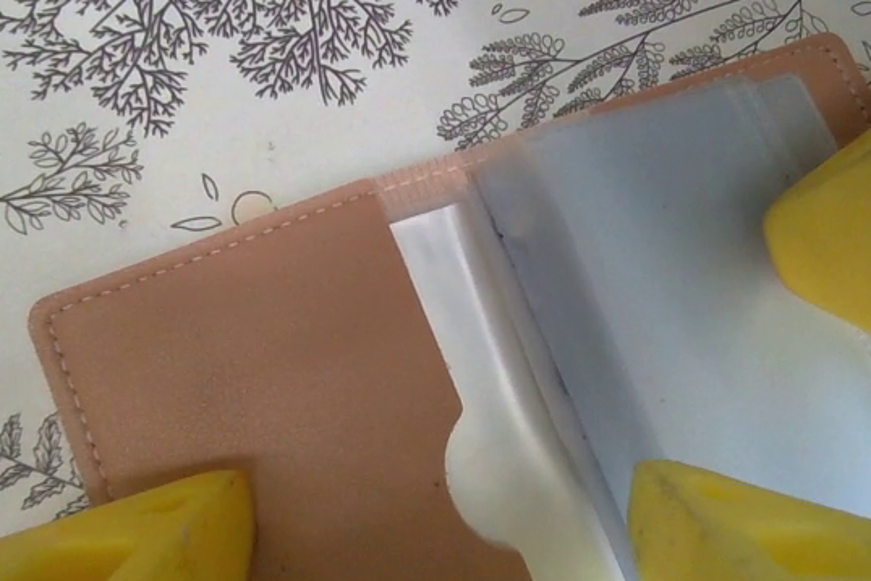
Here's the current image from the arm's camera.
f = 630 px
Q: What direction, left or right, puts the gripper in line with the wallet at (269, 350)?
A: With respect to the fingers, the wallet at (269, 350) is located on the left.
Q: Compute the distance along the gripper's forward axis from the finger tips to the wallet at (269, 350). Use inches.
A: For the fingertips to be even with the wallet at (269, 350), the arm must advance 0.7 inches.
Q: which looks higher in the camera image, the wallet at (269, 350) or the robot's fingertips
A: In the camera image, the wallet at (269, 350) appears higher than the robot's fingertips.
